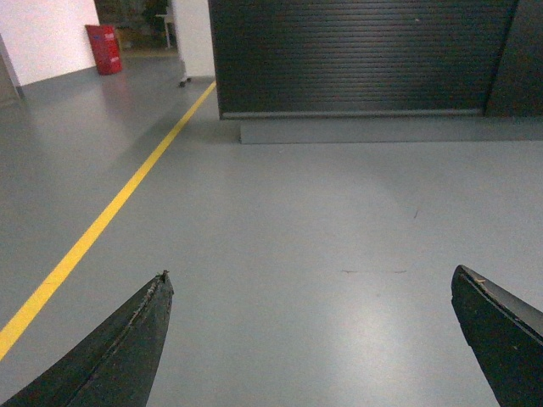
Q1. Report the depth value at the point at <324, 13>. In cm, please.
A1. About 151 cm

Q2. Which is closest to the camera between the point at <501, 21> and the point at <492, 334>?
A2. The point at <492, 334>

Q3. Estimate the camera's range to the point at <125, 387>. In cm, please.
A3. About 8 cm

